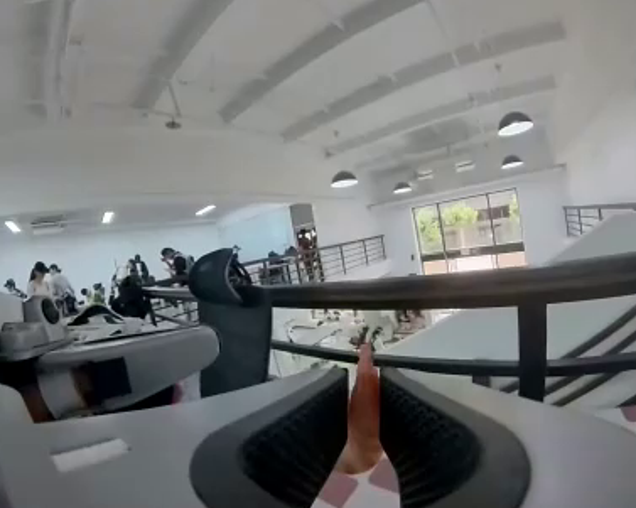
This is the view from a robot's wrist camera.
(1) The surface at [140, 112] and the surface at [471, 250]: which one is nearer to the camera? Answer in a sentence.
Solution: The nearer one is the surface at [140, 112].
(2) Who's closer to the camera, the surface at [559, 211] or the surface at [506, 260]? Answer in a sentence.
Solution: It's the surface at [559, 211].
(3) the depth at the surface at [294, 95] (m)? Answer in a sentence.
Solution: The camera is 3.85 meters from the surface at [294, 95].
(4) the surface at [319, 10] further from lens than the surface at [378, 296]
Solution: Yes
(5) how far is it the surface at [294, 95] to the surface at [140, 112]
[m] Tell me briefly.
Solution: ~2.37 meters
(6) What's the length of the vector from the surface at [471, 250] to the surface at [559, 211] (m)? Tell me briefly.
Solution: Somewhere around 2.14 meters.
